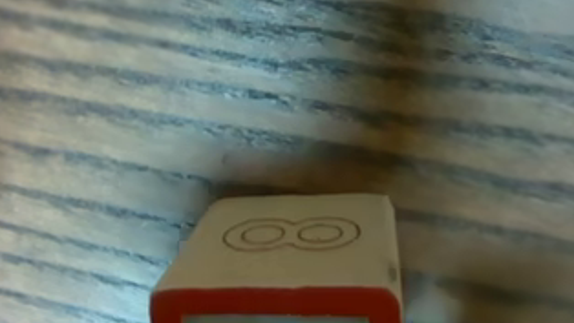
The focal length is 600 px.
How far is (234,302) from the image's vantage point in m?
0.068

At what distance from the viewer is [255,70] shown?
0.091 meters

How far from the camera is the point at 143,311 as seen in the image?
0.107 metres

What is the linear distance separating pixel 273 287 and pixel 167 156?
3.8 centimetres

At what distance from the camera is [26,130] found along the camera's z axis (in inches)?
3.92

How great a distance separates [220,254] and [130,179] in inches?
1.22

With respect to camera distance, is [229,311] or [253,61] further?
[253,61]

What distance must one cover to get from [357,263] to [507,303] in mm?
39

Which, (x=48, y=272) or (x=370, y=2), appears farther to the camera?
(x=48, y=272)

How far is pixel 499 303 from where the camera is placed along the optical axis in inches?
3.81

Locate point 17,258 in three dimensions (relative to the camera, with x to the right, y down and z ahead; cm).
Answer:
(-4.9, 1.8, 10.8)

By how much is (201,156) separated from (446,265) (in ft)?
0.143

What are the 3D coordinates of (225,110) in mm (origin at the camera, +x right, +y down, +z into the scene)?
(-10, -8, 94)

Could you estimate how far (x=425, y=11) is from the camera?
0.278 feet

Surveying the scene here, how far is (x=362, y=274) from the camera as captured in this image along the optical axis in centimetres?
6.9

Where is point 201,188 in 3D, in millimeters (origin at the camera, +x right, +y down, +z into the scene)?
(-14, 5, 98)

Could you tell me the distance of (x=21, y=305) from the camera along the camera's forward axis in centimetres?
11.1

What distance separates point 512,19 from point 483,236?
0.034 metres

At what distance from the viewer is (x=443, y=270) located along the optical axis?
9.7cm

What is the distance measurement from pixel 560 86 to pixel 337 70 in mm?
32
